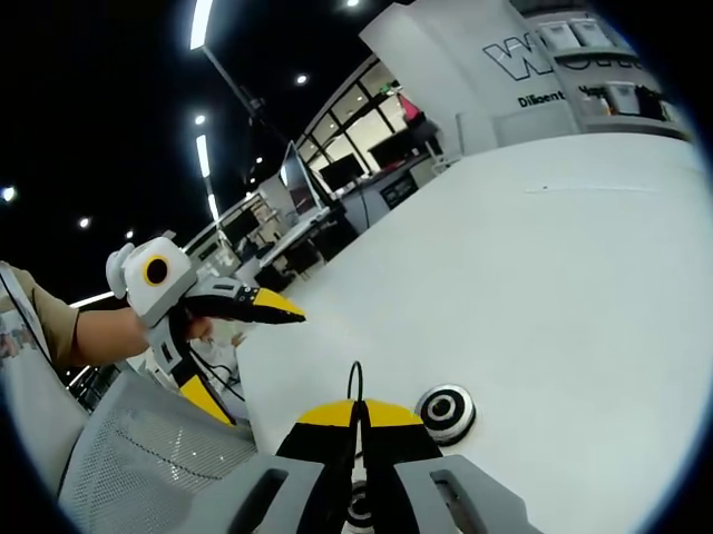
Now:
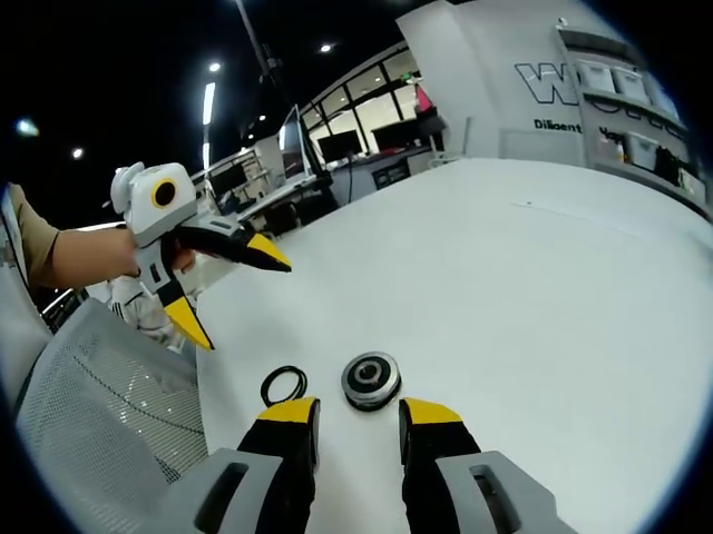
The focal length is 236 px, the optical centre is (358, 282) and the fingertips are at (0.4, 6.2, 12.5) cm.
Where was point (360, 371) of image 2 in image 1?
[433, 407]
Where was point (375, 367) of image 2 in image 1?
[448, 401]
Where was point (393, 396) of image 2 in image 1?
[469, 428]
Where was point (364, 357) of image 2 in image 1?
[434, 392]
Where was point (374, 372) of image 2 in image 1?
[448, 406]
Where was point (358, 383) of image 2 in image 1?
[433, 420]
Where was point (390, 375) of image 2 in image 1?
[465, 407]
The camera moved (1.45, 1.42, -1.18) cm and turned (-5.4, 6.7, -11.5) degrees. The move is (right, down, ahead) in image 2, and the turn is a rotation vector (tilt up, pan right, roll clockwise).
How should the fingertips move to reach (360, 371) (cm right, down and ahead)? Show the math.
Match in image 1: (433, 407)
Lens distortion: too large to triangulate
Depth ≈ 16.0 cm
Right of the camera ≈ 0.1 cm
Down from the camera ≈ 6.3 cm
Offset = (right, down, depth) − fingertips = (0.1, 6.3, 16.0) − (0.4, 6.2, 12.5) = (-0.3, 0.1, 3.5) cm
Is that point where the fingertips would close? no
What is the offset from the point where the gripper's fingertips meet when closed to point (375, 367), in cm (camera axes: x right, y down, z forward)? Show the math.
Match in image 1: (448, 401)
Lens distortion: too large to triangulate
Depth ≈ 15.9 cm
Right of the camera ≈ 1.2 cm
Down from the camera ≈ 6.0 cm
Offset = (right, down, depth) − fingertips = (1.2, 6.0, 15.9) − (0.4, 6.2, 12.5) = (0.8, -0.2, 3.4) cm
Is that point where the fingertips would close? no
